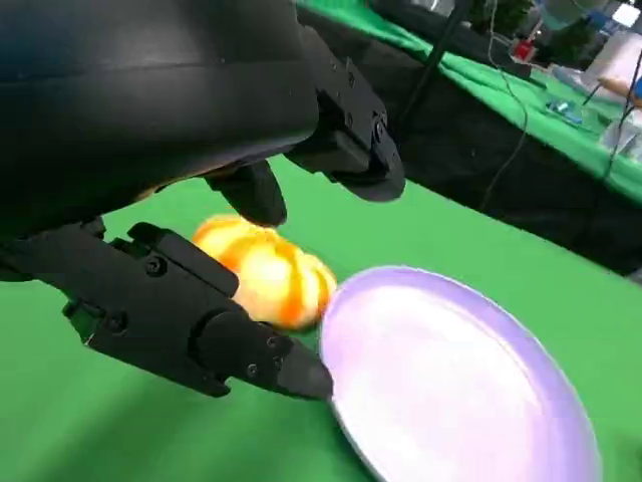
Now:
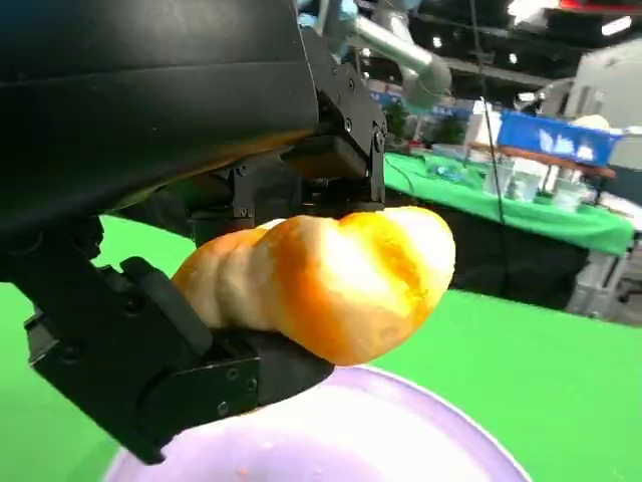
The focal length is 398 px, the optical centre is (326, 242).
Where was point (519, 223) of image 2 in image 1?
[620, 183]
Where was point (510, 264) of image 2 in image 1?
[594, 220]
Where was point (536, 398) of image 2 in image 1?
[586, 345]
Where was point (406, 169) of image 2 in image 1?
[525, 100]
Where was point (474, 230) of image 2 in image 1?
[573, 179]
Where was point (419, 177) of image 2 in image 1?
[536, 111]
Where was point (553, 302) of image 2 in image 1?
[620, 266]
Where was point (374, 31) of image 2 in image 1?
out of view
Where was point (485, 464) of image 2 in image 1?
[542, 377]
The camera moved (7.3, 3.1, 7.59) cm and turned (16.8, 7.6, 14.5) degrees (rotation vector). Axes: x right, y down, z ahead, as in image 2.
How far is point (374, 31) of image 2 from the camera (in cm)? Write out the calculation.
Match in image 1: out of view, so can't triangulate
Depth by eye ≈ 123.5 cm
